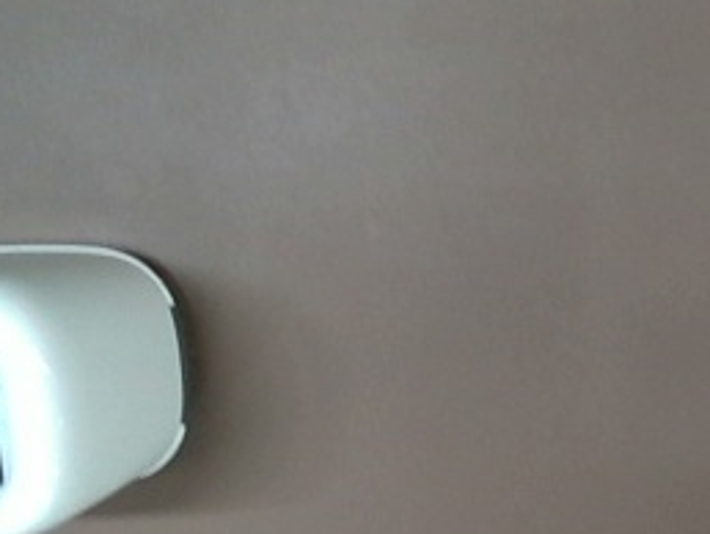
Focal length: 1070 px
Do you think the spot at [282, 229] or the spot at [100, 381] is closer to the camera? Reply in plain English. That's the spot at [100, 381].
does the spot at [604, 494] sit further than 37 cm away from the lens
Answer yes or no. yes
I'd like the distance from the camera to the spot at [576, 53]. Round it. Reply in plain English. The spot at [576, 53] sits about 60 cm away.
Along the viewing direction, how far away is the spot at [103, 28]? Round it. Reply in plain English. I'd estimate 65 cm.
what is distance of the spot at [221, 127] to the camera
Round it. Reply in plain English. It's about 64 cm away.
Let me know the depth of the spot at [320, 257]. Round it. Reply in plain English. It's 63 cm away.
